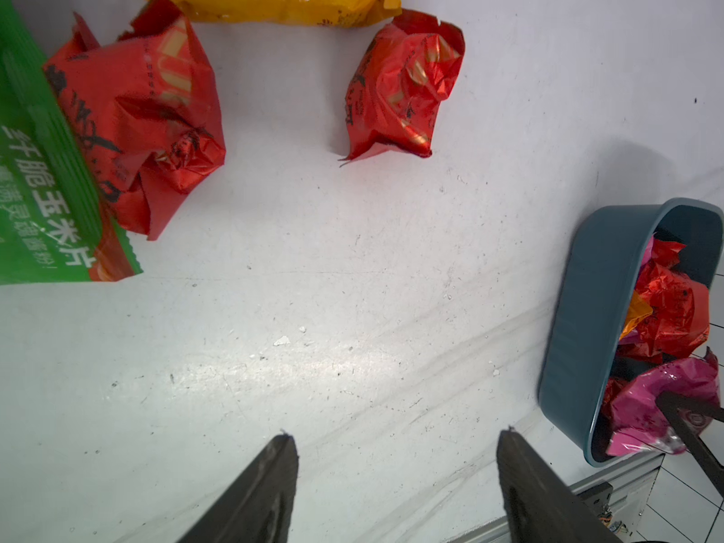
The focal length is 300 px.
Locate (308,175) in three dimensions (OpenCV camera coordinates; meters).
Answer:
(-0.029, -0.051, 0.174)

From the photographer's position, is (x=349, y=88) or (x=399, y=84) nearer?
(x=399, y=84)

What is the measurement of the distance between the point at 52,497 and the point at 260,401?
0.103m

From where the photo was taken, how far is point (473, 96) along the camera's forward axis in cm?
20.2

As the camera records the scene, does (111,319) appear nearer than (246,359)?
Yes

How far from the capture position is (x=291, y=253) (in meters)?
0.181

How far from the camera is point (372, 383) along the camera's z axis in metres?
0.230

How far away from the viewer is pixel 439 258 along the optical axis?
22.5cm

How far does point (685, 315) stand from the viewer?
0.242 m

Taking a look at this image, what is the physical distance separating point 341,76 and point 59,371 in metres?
0.195

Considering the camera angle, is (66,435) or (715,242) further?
(715,242)

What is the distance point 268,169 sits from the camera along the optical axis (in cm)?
16.5

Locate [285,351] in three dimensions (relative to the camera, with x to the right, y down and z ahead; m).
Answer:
(-0.047, 0.047, 0.195)

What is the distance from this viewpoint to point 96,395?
162 mm

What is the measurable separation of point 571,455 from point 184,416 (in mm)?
479

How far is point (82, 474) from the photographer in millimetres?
168

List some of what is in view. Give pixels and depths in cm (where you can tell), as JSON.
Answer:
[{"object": "green snack bag", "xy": [9, 188]}, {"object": "storage box", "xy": [597, 319], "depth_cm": 24.8}]

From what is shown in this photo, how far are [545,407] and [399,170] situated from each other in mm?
277
